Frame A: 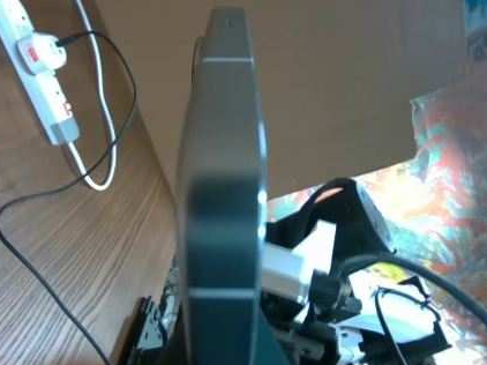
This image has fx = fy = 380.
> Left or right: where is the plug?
left
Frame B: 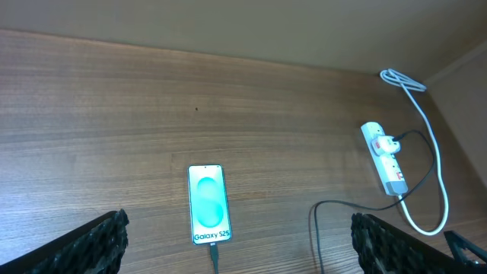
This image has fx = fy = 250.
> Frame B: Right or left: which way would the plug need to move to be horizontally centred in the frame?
left
